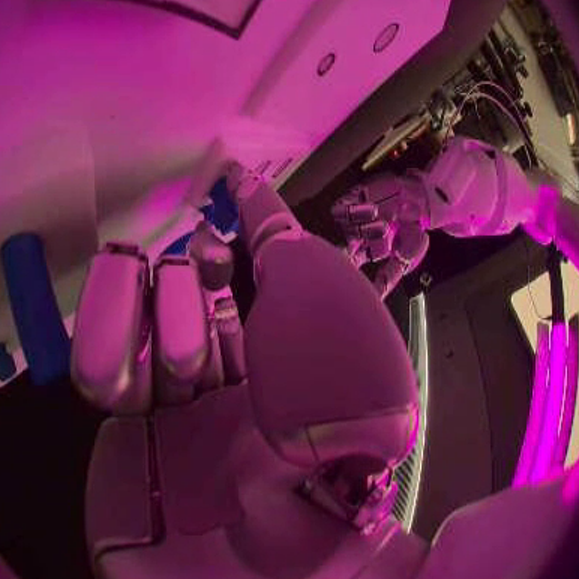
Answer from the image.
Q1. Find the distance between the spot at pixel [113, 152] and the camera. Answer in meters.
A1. Estimated at 0.045 meters.

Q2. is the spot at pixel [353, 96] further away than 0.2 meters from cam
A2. No.

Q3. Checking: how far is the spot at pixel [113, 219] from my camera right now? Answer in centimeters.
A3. It's about 7.1 centimeters away.

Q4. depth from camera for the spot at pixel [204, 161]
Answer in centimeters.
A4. Somewhere near 9.5 centimeters.

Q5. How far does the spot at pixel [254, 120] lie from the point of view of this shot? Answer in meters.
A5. It's roughly 0.091 meters from the lens.

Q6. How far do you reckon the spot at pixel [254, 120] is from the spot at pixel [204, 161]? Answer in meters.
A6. Approximately 0.033 meters.

